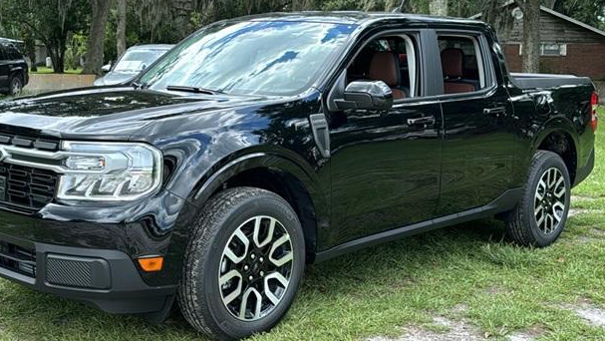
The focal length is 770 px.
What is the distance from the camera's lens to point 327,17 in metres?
5.04

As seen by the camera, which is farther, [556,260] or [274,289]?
[556,260]

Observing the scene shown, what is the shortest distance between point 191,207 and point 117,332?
0.88m

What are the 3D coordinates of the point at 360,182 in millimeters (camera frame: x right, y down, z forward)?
(336, 71, 4534)

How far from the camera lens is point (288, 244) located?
418 cm

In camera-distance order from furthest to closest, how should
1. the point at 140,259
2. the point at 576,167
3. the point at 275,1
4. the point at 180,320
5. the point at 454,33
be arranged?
the point at 275,1 > the point at 576,167 > the point at 454,33 > the point at 180,320 > the point at 140,259

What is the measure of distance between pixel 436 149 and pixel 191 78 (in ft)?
5.36

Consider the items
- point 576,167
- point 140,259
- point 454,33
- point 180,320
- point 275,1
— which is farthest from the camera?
point 275,1

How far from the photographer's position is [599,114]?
19.6 m

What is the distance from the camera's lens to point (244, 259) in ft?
13.1

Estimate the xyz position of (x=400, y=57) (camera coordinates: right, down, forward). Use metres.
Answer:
(0.66, -0.77, 5.26)

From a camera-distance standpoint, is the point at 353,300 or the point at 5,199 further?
the point at 353,300

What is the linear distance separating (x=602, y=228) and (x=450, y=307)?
9.24 ft

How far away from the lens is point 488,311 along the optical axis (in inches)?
177

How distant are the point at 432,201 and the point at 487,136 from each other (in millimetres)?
734

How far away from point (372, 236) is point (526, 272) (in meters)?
1.33

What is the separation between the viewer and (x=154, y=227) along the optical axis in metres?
3.60

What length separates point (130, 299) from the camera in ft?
11.9

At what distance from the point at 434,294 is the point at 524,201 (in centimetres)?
145

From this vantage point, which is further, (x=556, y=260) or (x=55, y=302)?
(x=556, y=260)

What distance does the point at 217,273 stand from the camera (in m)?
3.81

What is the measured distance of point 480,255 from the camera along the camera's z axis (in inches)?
228

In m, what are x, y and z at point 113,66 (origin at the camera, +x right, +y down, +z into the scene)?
(-4.09, -2.25, 16.56)
